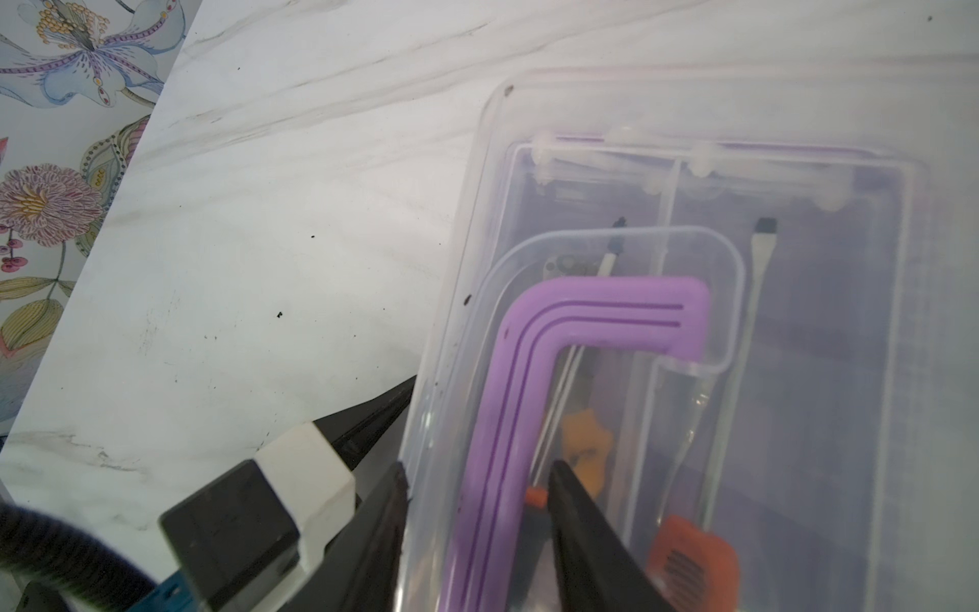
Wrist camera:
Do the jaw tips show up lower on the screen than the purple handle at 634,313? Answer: yes
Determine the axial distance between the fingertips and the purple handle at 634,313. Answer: 1.7 centimeters
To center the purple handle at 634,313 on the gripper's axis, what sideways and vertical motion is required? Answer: 4.4 centimeters to the right, 4.1 centimeters up
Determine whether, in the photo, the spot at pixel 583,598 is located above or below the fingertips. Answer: below
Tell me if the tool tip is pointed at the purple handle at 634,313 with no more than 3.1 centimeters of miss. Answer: no
